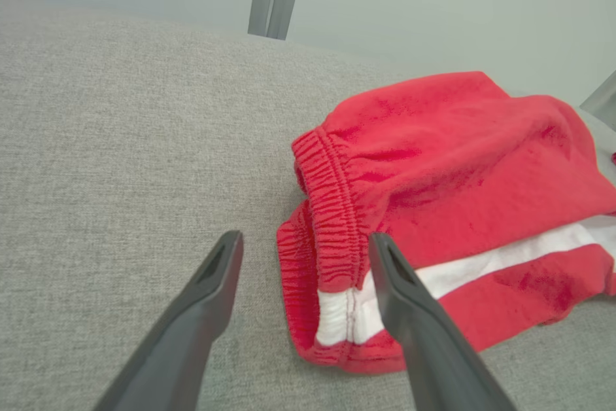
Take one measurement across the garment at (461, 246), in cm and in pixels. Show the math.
True size: about 14.5 cm
Endpoints: (417, 79), (488, 346)
Apparent size = sqrt((488 - 417)^2 + (346 - 79)^2) = 276 px
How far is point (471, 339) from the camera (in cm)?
15.0
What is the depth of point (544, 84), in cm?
85.2
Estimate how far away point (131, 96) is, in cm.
20.9
